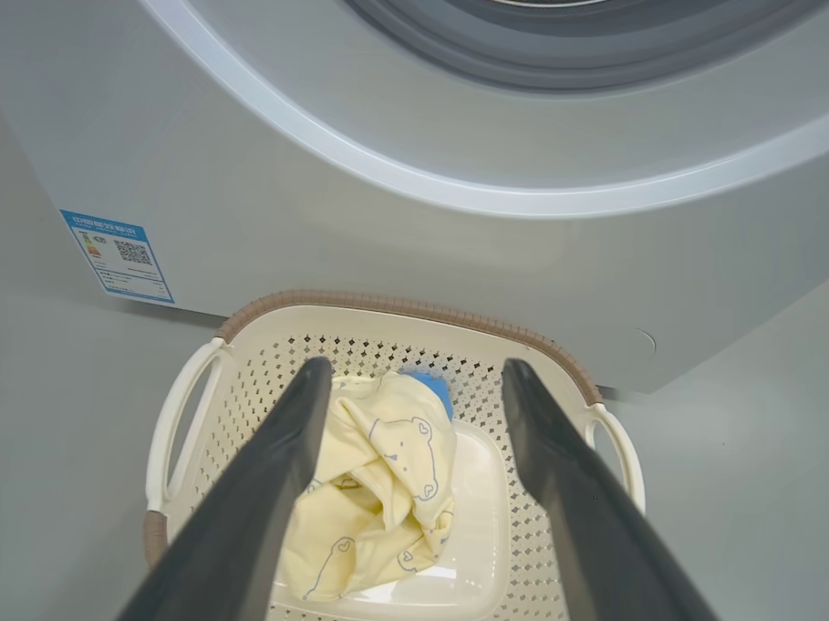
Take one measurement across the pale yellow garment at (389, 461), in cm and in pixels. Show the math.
Actual size ≈ 18.1 cm
Opposite edges: (349, 591), (415, 379)
Size in pixels = sqrt((415 - 349)^2 + (591 - 379)^2) = 222 px
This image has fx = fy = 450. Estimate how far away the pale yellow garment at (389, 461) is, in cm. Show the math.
Distance = focal length * actual size / size in pixels = 450 * 18.1 / 222 = 36.7 cm
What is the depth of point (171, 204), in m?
0.335
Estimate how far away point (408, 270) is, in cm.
37.2
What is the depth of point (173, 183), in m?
0.319
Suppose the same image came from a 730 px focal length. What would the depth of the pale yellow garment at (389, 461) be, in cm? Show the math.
Distance = focal length * actual size / size in pixels = 730 * 18.1 / 222 = 59.5 cm
